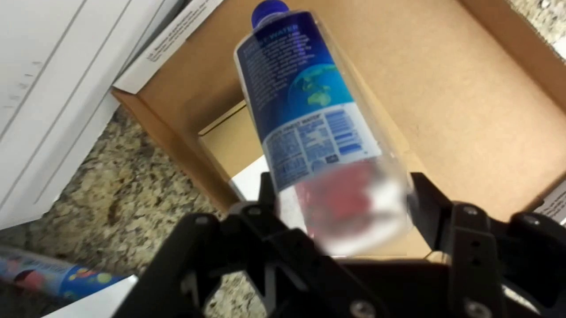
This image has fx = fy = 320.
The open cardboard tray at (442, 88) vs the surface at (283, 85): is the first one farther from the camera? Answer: yes
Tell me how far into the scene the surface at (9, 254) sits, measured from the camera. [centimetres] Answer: 34.9 centimetres.
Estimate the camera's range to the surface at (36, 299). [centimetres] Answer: Estimated at 37.5 centimetres.
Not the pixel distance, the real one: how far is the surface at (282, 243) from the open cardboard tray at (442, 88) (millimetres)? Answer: Just about 306 millimetres.
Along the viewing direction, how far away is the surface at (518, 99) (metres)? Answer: About 0.334 metres from the camera.
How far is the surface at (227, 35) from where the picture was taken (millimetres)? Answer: 348 millimetres or so.
